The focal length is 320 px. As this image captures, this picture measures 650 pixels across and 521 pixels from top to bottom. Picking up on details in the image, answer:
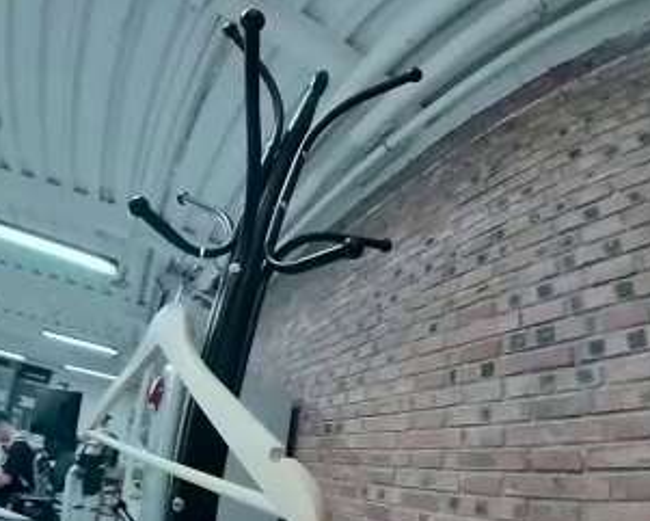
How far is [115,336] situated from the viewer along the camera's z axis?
13.242 ft

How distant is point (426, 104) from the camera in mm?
1390

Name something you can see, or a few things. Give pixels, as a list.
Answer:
- hanger [236, 424]

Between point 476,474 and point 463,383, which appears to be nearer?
point 476,474

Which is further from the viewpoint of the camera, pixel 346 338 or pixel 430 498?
pixel 346 338

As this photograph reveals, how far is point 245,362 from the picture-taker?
0.338m

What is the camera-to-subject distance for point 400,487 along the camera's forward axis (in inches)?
29.57

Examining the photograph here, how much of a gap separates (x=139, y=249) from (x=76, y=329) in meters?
2.045

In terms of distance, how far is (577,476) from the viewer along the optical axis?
421mm

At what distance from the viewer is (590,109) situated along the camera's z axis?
84.7 cm

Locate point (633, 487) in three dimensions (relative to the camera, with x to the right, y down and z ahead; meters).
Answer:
(0.557, 0.356, 0.326)

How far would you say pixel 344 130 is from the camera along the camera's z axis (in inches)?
61.70

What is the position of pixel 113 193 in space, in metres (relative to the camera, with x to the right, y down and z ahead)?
(-1.609, -0.597, 2.459)

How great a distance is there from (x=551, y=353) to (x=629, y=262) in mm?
276

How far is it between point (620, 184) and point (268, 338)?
198.7 cm

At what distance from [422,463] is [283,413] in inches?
29.99

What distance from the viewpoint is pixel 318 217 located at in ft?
6.387

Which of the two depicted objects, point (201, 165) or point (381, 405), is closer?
point (381, 405)
